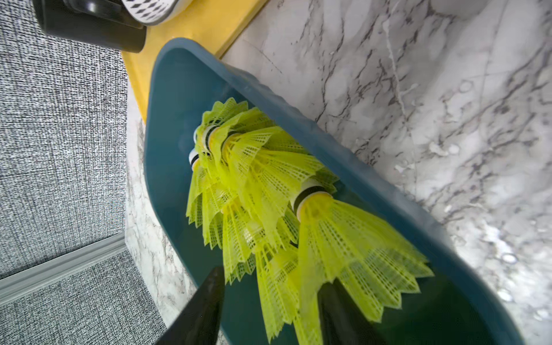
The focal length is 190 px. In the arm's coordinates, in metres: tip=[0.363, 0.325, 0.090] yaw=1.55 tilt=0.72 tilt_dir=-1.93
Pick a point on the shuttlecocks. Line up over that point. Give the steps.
Shuttlecocks: pixel (268, 179)
Going straight down, the gripper lands at: (332, 218)
Gap right in the picture ≈ -0.022 m
Gap up in the picture ≈ 0.037 m
Picture right, in the arm's axes = (cos(yaw), sin(yaw)) = (cos(1.55), sin(1.55)) = (0.021, 1.000)
Picture up, in the arm's axes = (-sin(yaw), cos(yaw)) = (-1.000, 0.021)
Move = gap right × picture right + gap up × picture up = -0.022 × (0.021, 1.000) + 0.037 × (-1.000, 0.021) = (-0.037, -0.021) m
New position = tip + move = (0.363, 0.325) + (-0.037, -0.021) = (0.326, 0.304) m
Length of the move = √((-0.037)² + (-0.021)²) = 0.043 m
Already lined up (within 0.02 m)? 0.043 ≥ 0.02, so no
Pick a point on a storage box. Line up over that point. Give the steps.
Storage box: pixel (167, 119)
Going straight down, the gripper lands at: (332, 218)
Gap right in the picture ≈ -0.146 m
Gap up in the picture ≈ 0.069 m
Picture right, in the arm's axes = (cos(yaw), sin(yaw)) = (cos(1.55), sin(1.55)) = (0.021, 1.000)
Picture up, in the arm's axes = (-sin(yaw), cos(yaw)) = (-1.000, 0.021)
Move = gap right × picture right + gap up × picture up = -0.146 × (0.021, 1.000) + 0.069 × (-1.000, 0.021) = (-0.072, -0.145) m
New position = tip + move = (0.363, 0.325) + (-0.072, -0.145) = (0.291, 0.180) m
Length of the move = √((-0.072)² + (-0.145)²) = 0.162 m
Already lined up (within 0.02 m)? 0.162 ≥ 0.02, so no
